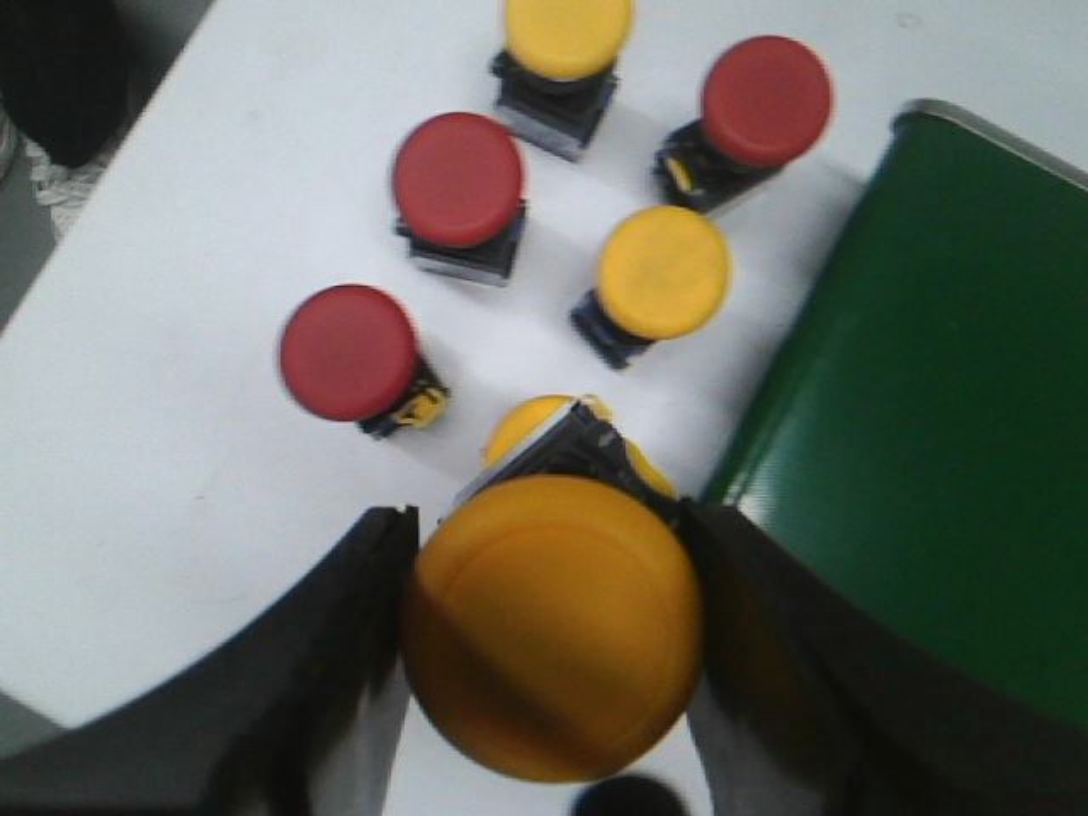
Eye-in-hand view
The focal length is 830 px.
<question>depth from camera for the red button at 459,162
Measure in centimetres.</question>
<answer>23.3 centimetres</answer>
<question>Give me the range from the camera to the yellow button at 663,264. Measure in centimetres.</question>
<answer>23.2 centimetres</answer>
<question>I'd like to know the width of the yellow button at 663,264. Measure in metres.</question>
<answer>0.036 metres</answer>
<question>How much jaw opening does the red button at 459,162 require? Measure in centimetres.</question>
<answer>3.6 centimetres</answer>
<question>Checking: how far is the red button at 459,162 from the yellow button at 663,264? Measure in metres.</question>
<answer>0.064 metres</answer>
